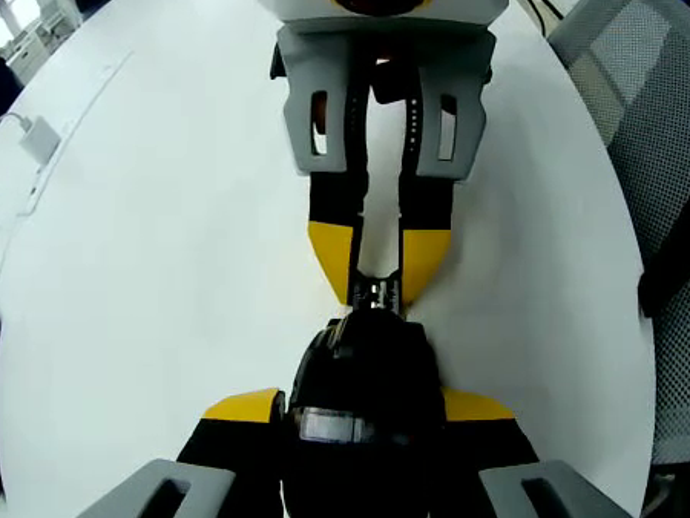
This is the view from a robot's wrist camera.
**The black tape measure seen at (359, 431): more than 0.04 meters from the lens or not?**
yes

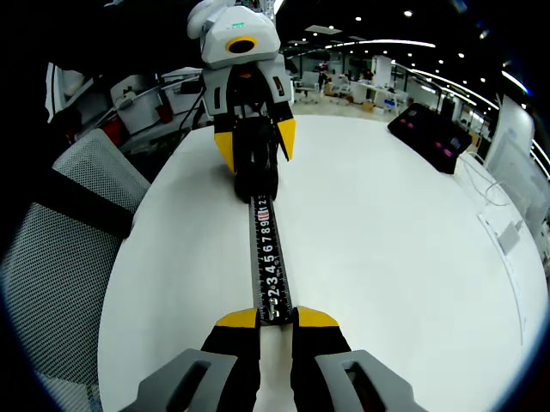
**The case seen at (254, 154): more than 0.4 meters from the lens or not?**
no

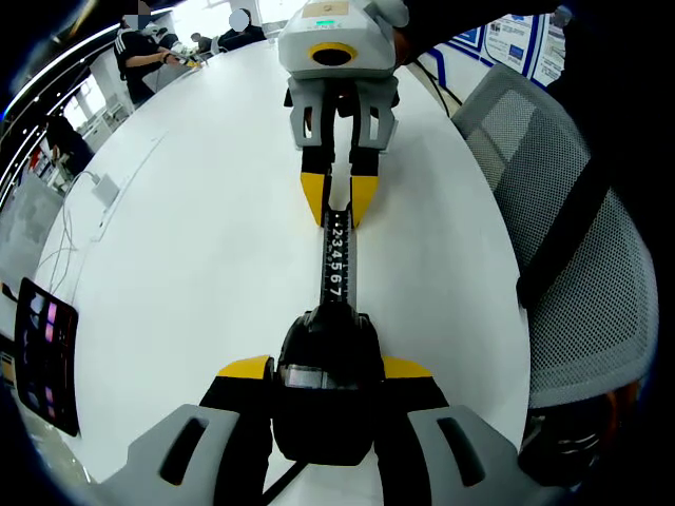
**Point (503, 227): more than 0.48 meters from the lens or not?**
no

